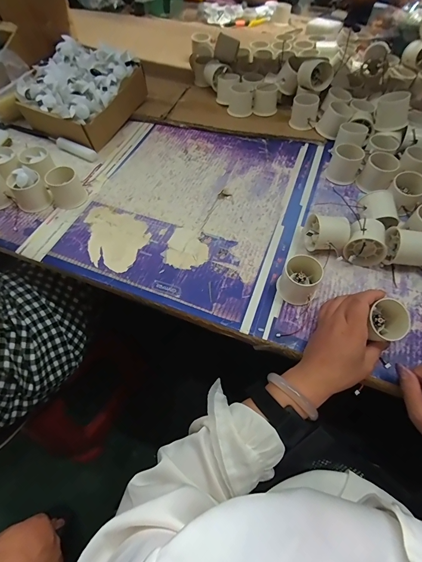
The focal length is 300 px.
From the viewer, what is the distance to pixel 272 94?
667 mm

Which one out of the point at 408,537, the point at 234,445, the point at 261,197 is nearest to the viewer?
the point at 408,537

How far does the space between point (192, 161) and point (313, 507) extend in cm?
58.0

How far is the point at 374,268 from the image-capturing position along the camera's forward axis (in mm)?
463

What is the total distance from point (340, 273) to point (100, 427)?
855 mm

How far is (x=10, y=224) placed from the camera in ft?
1.678

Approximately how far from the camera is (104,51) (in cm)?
61.3

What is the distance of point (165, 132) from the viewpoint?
2.181ft

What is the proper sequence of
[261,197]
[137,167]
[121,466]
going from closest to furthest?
[261,197]
[137,167]
[121,466]

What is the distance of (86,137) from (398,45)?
2.956 ft

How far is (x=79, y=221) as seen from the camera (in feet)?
1.701

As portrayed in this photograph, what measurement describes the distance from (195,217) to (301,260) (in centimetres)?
20.3

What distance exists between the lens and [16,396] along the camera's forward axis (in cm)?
48.7

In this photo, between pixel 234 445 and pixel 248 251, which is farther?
pixel 248 251

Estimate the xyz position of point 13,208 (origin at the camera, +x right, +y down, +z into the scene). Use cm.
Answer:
(-35.0, -12.9, 53.2)

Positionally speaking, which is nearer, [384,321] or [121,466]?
[384,321]

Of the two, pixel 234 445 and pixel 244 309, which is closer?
pixel 234 445

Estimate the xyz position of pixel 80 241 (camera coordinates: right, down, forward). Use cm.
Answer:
(-21.5, -6.5, 49.3)

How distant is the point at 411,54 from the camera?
0.717 meters

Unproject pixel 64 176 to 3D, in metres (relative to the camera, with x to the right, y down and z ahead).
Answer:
(-0.251, -0.179, 0.513)

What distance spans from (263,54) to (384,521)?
3.059 feet

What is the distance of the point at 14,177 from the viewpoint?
507mm

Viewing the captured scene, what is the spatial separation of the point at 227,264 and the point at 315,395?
0.741 ft
